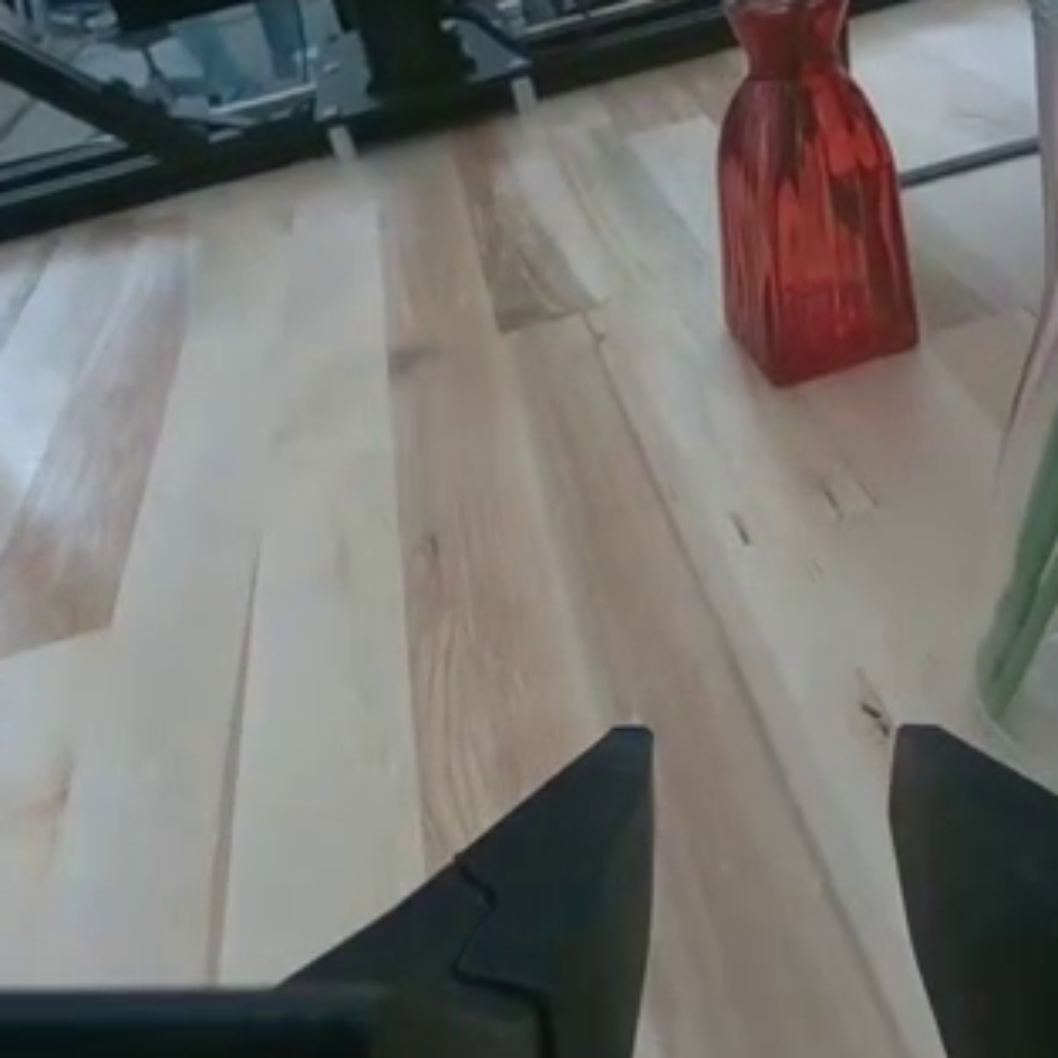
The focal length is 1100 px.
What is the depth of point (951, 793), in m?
0.09
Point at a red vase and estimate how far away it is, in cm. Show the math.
Pixel: (813, 234)
Opposite edges: (717, 188), (891, 164)
Size in pixels = √((891 − 717)² + (188 − 164)²) = 176 px
Physical size ≈ 5.4 cm
Distance = focal length × physical size / size in pixels = 1100 × 5.4 / 176 = 33.8 cm
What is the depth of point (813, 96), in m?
0.32
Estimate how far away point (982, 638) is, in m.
0.25
